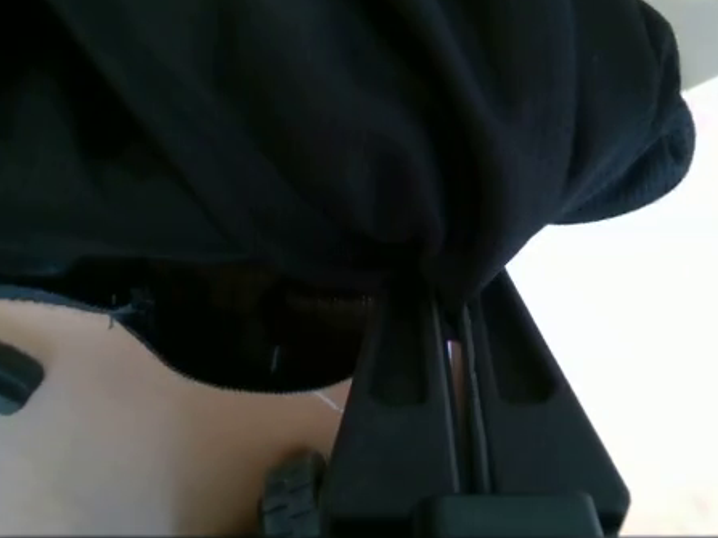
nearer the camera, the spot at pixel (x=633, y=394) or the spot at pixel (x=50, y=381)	The spot at pixel (x=50, y=381)
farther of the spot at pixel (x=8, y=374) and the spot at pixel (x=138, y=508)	The spot at pixel (x=138, y=508)
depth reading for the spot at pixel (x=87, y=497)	58.0 centimeters
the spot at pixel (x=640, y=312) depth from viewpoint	54.8 centimeters
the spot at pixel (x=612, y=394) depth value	60.1 centimeters
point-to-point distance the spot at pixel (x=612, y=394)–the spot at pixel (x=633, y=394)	2.9 centimeters
